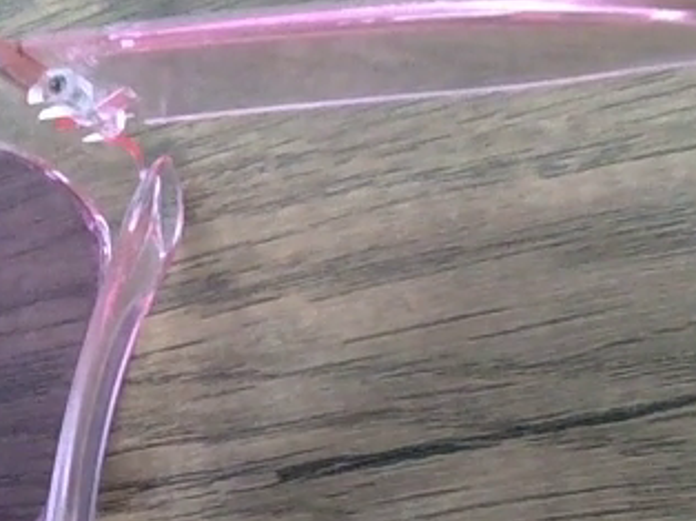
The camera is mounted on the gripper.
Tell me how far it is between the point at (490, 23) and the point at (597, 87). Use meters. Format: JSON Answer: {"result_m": 0.017}
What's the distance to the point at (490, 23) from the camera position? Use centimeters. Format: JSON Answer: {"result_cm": 12.0}
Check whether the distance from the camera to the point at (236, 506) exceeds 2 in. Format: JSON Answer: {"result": true}
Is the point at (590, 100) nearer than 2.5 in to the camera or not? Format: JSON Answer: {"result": false}
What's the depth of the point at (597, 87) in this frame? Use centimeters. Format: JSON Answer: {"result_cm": 11.3}
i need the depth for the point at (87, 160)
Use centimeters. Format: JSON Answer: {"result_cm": 13.4}
